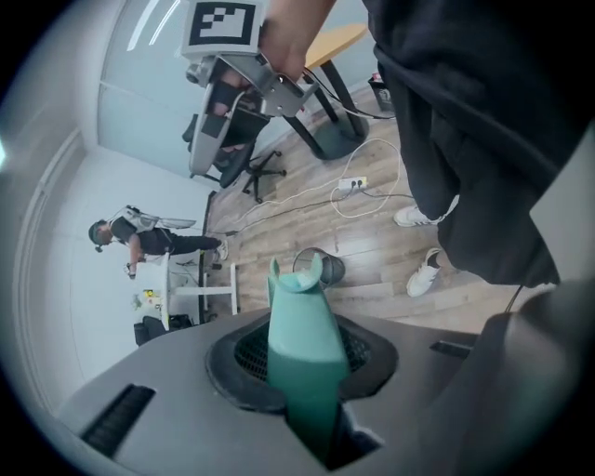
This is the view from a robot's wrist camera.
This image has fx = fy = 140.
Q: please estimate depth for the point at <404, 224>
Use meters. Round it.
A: 0.67m
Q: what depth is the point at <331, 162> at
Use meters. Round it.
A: 1.06m
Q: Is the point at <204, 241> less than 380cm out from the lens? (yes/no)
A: yes
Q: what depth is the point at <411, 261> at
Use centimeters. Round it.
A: 64cm
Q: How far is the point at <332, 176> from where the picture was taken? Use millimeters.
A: 1033mm
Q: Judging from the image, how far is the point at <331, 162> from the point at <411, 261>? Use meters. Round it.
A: 0.93m
